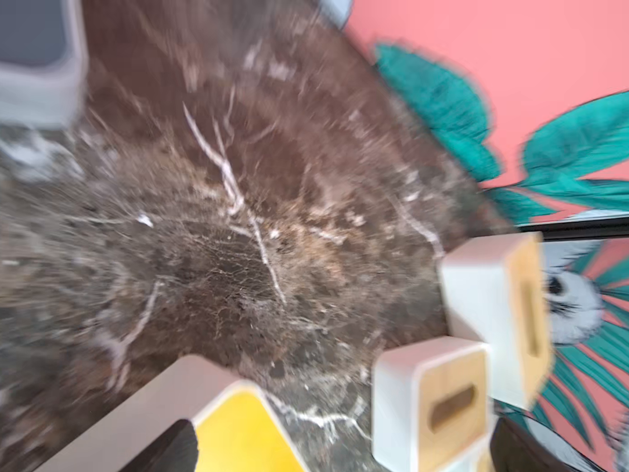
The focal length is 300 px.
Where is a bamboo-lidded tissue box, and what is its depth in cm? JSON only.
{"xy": [490, 273], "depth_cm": 39.0}
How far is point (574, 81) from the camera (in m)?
0.36
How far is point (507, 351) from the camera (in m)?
0.40
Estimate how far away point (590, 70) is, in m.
0.35
